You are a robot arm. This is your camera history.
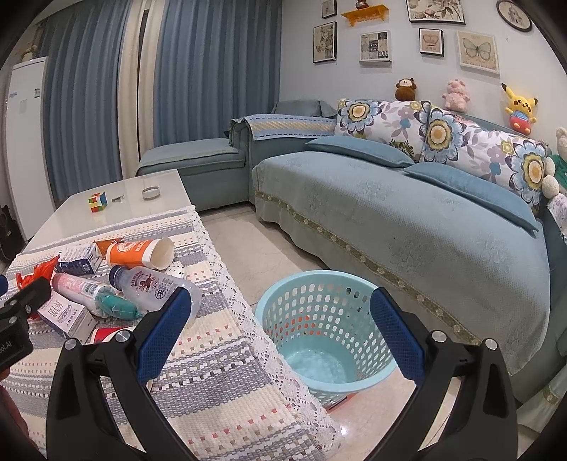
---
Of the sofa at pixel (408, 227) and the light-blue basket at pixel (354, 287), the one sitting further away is the sofa.
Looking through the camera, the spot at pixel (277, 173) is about 105 cm away.
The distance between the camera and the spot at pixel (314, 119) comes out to 135 cm.
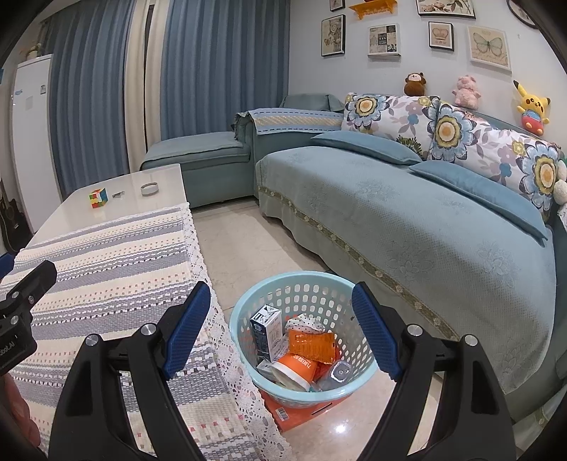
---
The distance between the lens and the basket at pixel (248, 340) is 37 cm.
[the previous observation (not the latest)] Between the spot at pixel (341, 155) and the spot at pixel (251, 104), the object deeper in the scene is the spot at pixel (251, 104).
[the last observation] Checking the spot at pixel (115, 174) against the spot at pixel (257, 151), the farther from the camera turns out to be the spot at pixel (115, 174).
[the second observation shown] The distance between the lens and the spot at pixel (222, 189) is 138 cm.
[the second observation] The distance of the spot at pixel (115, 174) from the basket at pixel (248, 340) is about 224 cm.
